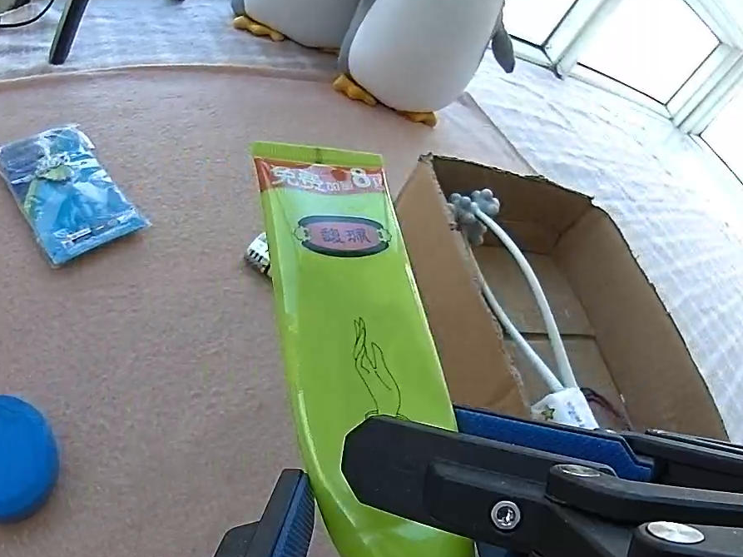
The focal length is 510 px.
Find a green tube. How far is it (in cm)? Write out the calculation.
Position in the image: (355, 339)
Opposite edges: (294, 414), (444, 382)
Span in pixels = sqrt((444 - 294)**2 + (414 - 382)**2) = 153 px
Real span ~ 4.0 cm
Depth = focal length * real span / span in pixels = 510 * 4.0 / 153 = 13.3 cm
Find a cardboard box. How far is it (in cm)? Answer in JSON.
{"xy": [623, 342], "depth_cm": 34.6}
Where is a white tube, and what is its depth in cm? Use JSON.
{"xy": [545, 309], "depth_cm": 27.4}
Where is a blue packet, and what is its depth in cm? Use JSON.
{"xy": [73, 207], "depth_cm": 22.5}
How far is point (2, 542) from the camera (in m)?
0.140
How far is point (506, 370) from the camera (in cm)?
21.9
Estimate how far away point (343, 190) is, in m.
0.153
